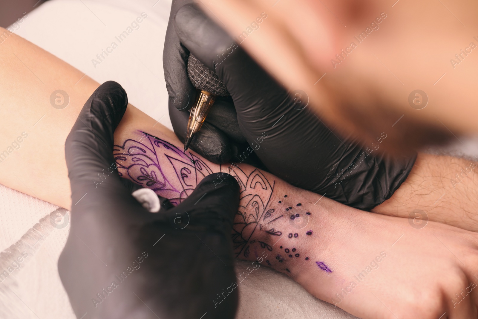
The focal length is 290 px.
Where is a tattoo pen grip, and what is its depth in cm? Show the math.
Position in the image: (203, 95)
Endpoints: (186, 149), (206, 66)
Apparent size = sqrt((206 - 186)**2 + (149 - 66)**2) = 85 px
Real size ~ 4.9 cm
Distance from the camera = focal length * real size / apparent size = 290 * 4.9 / 85 = 16.7 cm
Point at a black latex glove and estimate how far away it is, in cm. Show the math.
Position in the image: (286, 124)
Endpoints: (175, 28), (383, 201)
Apparent size = sqrt((383 - 175)**2 + (201 - 28)**2) = 271 px
Real size ~ 16.6 cm
Distance from the camera = focal length * real size / apparent size = 290 * 16.6 / 271 = 17.8 cm
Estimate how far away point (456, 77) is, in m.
0.176
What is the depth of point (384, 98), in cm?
20.5
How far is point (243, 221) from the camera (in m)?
0.186
